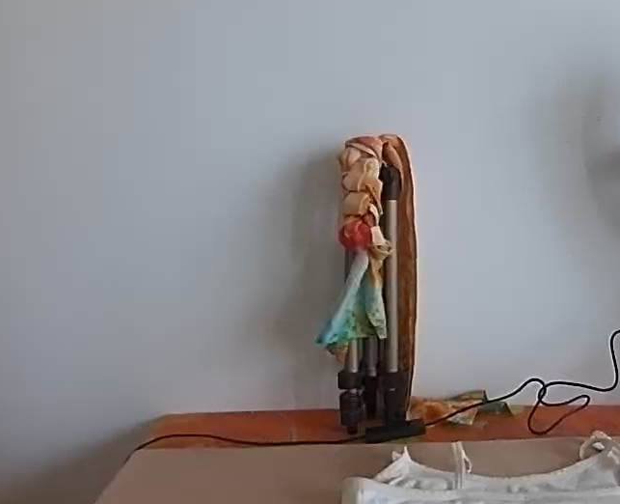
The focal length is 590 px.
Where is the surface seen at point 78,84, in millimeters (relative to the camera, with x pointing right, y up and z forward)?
(-289, 218, 687)

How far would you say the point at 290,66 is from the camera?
25.64 inches

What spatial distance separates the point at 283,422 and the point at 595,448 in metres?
0.37

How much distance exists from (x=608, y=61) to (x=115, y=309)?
2.196 feet

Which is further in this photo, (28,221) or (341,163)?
(28,221)

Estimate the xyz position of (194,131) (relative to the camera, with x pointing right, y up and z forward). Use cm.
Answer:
(-13.6, 14.3, 68.2)

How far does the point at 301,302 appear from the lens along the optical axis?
70.8 cm

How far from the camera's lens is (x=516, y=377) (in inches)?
27.19

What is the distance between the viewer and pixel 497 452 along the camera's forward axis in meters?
0.59

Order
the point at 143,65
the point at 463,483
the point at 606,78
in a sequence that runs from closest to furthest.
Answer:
1. the point at 463,483
2. the point at 606,78
3. the point at 143,65

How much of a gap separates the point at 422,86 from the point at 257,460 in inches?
17.62

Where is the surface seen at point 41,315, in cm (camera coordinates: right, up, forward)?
(-37.1, -7.2, 76.1)

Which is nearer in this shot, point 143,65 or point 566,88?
point 566,88

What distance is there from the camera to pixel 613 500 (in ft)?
1.53

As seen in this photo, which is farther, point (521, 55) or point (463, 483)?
point (521, 55)

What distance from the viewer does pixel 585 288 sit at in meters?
0.65

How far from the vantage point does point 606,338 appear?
663 millimetres

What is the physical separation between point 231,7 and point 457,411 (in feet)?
1.77

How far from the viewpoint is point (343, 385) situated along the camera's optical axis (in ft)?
2.13

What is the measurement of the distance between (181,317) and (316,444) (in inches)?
9.21

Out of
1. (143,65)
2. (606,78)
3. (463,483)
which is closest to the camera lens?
(463,483)

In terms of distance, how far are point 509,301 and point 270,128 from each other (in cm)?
34.2

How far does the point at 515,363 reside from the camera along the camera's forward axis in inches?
27.03
